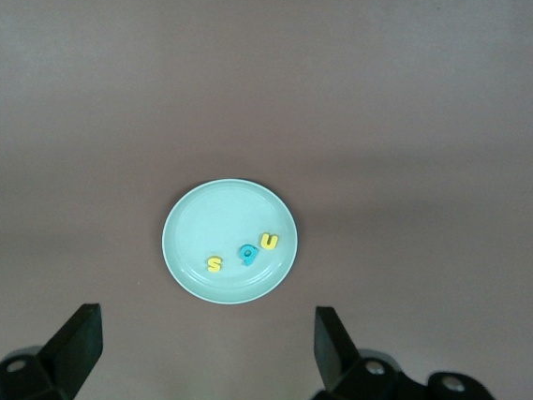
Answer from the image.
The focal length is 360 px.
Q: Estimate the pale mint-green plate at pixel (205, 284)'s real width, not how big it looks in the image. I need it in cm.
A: 19.8 cm
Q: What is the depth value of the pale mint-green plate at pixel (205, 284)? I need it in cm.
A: 56.1 cm
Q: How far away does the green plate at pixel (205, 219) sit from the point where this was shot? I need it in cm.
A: 54.2 cm
